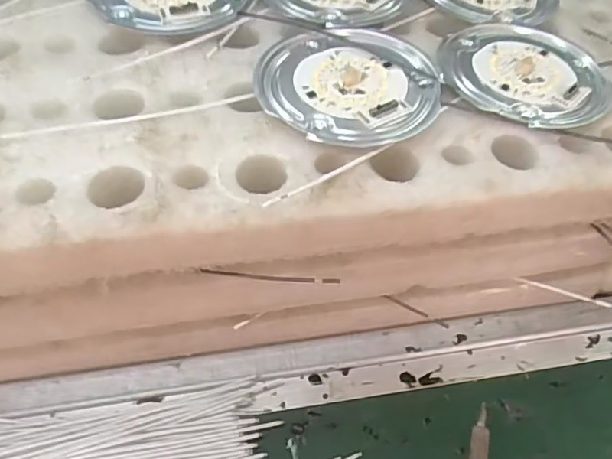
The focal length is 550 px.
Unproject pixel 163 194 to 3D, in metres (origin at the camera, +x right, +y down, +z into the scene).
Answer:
(-0.066, -0.016, 0.264)

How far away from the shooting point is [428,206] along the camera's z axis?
10.69 inches

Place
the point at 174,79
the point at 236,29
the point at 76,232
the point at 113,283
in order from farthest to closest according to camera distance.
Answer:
the point at 236,29 > the point at 174,79 > the point at 113,283 > the point at 76,232

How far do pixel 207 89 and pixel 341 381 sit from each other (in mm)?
194

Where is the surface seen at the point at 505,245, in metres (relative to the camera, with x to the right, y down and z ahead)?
(0.118, 0.009, 0.318)

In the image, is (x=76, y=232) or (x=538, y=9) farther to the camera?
(x=538, y=9)

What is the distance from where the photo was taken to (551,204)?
0.952 feet

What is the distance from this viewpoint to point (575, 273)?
36.5 cm

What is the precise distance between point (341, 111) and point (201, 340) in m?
0.161

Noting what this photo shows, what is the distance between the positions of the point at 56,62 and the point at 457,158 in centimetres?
23.7

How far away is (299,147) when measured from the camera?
287 mm

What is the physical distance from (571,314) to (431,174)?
175mm

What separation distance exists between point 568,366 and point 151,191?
284 millimetres

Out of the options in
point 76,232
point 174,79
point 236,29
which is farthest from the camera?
point 236,29

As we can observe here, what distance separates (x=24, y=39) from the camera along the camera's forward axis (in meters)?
0.344

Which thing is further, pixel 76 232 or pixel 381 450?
pixel 381 450

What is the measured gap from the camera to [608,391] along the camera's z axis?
1.130ft

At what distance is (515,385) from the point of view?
1.135 ft

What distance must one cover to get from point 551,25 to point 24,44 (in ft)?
1.133

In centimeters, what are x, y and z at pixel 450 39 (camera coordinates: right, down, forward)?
(9.3, -12.2, 34.9)

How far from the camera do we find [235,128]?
0.969 ft

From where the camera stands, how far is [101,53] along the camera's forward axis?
1.118 feet

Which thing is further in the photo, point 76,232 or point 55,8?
point 55,8
